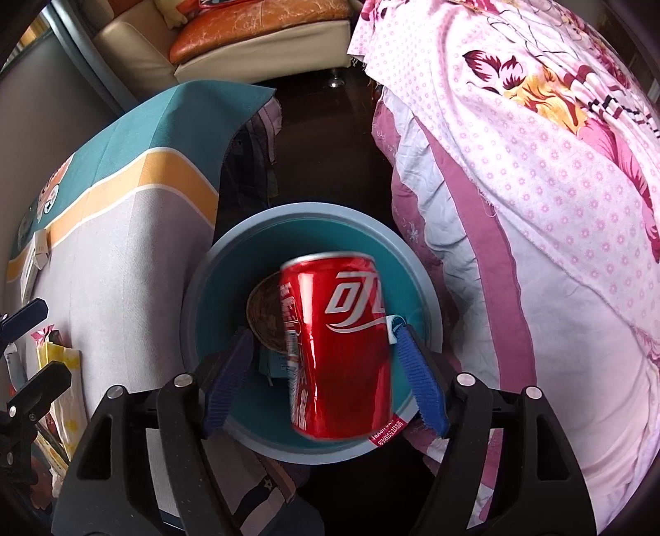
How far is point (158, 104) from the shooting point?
0.775 ft

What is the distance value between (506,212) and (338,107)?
0.946 meters

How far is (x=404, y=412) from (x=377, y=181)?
28.95 inches

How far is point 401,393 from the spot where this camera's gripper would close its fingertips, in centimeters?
12.3

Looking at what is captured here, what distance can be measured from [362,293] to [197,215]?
8.41 inches

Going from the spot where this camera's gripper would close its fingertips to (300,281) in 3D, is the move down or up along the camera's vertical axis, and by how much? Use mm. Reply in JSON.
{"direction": "up", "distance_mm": 29}

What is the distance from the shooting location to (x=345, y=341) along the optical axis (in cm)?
10.7

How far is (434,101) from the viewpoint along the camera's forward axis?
21.6cm

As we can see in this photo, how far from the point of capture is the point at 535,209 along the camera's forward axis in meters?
0.129

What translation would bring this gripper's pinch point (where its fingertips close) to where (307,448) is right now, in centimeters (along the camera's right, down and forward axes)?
(-1.8, 12.2, 4.9)

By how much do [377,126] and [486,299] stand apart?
40.4cm

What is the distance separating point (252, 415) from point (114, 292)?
6.89 inches

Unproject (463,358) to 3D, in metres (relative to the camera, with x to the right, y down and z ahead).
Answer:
(0.183, 0.122, 0.285)

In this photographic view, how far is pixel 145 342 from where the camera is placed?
151 millimetres

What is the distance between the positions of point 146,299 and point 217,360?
4.89 inches

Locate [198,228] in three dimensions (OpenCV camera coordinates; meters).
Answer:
(-0.136, -0.040, 0.244)

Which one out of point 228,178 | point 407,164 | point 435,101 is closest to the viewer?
point 435,101

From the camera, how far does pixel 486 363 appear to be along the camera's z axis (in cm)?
22.5

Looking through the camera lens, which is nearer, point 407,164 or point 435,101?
point 435,101

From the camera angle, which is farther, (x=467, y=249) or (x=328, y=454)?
(x=467, y=249)

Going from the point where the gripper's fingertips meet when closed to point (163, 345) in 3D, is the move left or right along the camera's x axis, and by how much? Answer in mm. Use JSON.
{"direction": "left", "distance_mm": 126}

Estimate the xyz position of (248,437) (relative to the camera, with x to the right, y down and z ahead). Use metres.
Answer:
(-0.068, 0.150, 0.178)

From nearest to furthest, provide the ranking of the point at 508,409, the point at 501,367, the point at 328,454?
the point at 508,409 → the point at 328,454 → the point at 501,367

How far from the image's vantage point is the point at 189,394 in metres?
0.065

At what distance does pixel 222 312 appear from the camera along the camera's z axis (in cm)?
26.0

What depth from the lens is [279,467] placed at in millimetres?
226

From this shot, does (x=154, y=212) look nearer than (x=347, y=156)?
Yes
